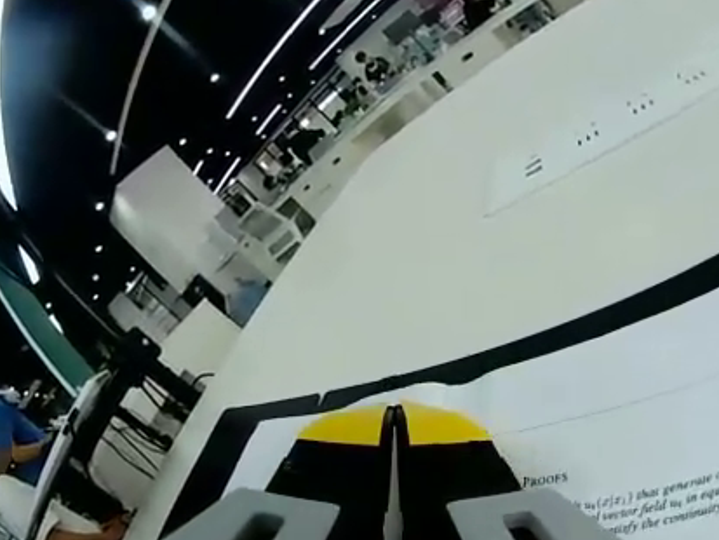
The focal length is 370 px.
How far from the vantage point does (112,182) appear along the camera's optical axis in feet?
13.008

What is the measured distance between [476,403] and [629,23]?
416mm

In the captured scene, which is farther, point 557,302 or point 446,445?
point 557,302

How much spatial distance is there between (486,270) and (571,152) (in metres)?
0.096

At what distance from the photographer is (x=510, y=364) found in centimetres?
12.4

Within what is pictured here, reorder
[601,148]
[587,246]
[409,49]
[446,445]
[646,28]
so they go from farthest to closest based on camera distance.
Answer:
[409,49] > [646,28] > [601,148] > [587,246] > [446,445]

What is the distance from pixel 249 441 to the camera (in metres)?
0.245

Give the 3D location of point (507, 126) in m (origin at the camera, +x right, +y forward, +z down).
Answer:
(0.139, 0.310, -0.136)

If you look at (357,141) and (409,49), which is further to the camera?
(409,49)

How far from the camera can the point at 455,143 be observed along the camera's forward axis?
0.401m

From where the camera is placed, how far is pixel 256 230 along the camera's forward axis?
3.271 meters

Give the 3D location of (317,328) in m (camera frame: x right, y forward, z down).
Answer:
(-0.036, 0.312, 0.050)

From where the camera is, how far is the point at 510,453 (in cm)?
8.9

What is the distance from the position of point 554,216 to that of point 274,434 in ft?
0.710

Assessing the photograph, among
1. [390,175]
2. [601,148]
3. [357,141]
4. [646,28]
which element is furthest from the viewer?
[357,141]

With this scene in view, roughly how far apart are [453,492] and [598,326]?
0.248ft

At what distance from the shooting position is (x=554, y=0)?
2945mm

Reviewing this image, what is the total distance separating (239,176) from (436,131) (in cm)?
517.4

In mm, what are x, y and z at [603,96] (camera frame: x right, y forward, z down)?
(175, 201, -124)

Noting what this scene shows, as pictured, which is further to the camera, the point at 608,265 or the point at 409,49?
the point at 409,49

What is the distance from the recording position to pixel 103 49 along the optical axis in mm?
2263

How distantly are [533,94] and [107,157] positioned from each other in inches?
185.53

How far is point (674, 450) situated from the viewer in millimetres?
52
